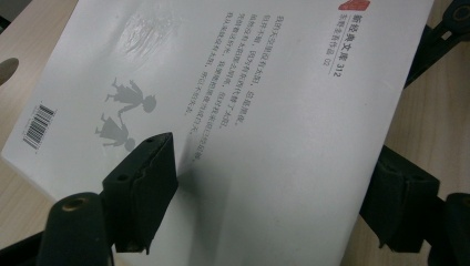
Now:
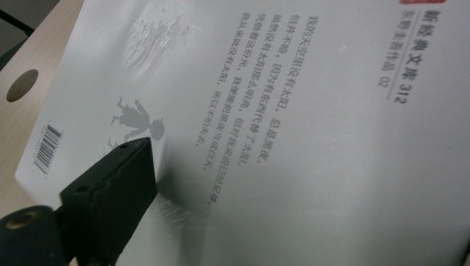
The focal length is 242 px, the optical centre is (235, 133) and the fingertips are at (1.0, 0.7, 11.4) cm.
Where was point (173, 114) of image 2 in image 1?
[165, 91]
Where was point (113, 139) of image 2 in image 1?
[107, 114]
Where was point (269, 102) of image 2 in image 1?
[246, 79]
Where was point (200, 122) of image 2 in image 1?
[189, 96]
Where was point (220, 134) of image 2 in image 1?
[205, 105]
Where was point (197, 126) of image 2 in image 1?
[186, 100]
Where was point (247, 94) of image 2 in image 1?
[229, 74]
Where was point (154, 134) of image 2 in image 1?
[146, 107]
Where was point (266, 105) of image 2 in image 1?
[243, 82]
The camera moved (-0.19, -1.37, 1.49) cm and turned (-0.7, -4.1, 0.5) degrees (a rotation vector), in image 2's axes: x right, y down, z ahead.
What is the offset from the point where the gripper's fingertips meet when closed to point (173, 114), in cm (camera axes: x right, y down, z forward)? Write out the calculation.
Match in image 1: (165, 91)
Lens distortion: small
With the camera's turn undone = (165, 91) rotated by (0.7, 4.1, -0.5) degrees = (183, 89)
Shift in y = 89 − 114 = -25 px
Pixels from centre = 89 − 133 = -44 px
Depth = (focal length × move down − pixels from centre × move ahead) ÷ shift = (242 × (-1.37) − (-44) × 1.49) ÷ (-25) = (-331.54 − (-65.56)) ÷ (-25) = -265.98 ÷ (-25) = 10.6 cm
Right of the camera = (x − centre x) × depth ÷ focal length = (173 − 235) × 10.6 ÷ 242 = -2.7 cm
Down from the camera = (y − centre y) × depth ÷ focal length = (114 − 133) × 10.6 ÷ 242 = -0.8 cm
Offset = (right, down, depth) − fingertips = (-2.7, -0.8, 10.6) − (1.0, 0.7, 11.4) = (-3.7, -1.5, -0.8) cm
Would the fingertips close on that exact spot? maybe
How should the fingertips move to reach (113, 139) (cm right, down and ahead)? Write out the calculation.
Match in image 1: (107, 114)
Lens distortion: small
With the camera's turn undone = (107, 114) rotated by (0.7, 4.1, -0.5) degrees = (128, 113)
Shift in y = 113 − 139 = -26 px
Pixels from centre = 113 − 133 = -20 px
Depth = (focal length × move down − pixels from centre × move ahead) ÷ shift = (242 × (-1.37) − (-20) × 1.49) ÷ (-26) = (-331.54 − (-29.8)) ÷ (-26) = -301.74 ÷ (-26) = 11.6 cm
Right of the camera = (x − centre x) × depth ÷ focal length = (113 − 235) × 11.6 ÷ 242 = -5.8 cm
Down from the camera = (y − centre y) × depth ÷ focal length = (139 − 133) × 11.6 ÷ 242 = 0.3 cm
Offset = (right, down, depth) − fingertips = (-5.8, 0.3, 11.6) − (1.0, 0.7, 11.4) = (-6.8, -0.4, 0.2) cm
Would the fingertips close on that exact spot? no
